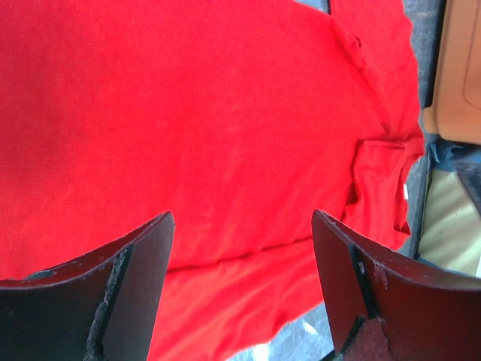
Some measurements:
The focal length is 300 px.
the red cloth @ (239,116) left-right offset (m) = left 0.003
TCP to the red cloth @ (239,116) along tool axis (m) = 0.130
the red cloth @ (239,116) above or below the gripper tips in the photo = above
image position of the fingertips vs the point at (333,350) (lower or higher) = higher
